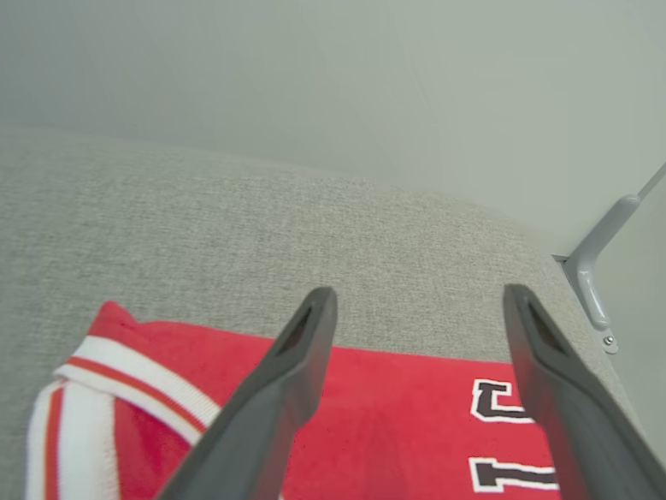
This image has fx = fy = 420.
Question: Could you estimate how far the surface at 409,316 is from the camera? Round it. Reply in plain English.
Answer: Relative to the camera, the surface at 409,316 sits at a depth of 9 inches.

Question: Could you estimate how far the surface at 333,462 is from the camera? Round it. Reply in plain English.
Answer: Relative to the camera, the surface at 333,462 sits at a depth of 6 inches.

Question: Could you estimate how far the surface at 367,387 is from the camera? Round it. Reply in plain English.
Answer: Relative to the camera, the surface at 367,387 sits at a depth of 7 inches.

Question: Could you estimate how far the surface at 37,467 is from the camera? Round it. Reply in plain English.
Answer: Relative to the camera, the surface at 37,467 sits at a depth of 5 inches.

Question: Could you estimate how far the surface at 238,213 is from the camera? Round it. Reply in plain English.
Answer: Relative to the camera, the surface at 238,213 sits at a depth of 10 inches.

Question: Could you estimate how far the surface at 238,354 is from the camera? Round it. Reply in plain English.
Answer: Relative to the camera, the surface at 238,354 sits at a depth of 7 inches.

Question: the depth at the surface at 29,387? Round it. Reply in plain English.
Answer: The surface at 29,387 sits 7 inches from the camera.

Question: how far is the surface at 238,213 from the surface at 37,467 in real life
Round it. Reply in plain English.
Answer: The surface at 37,467 and the surface at 238,213 are 6 inches apart.

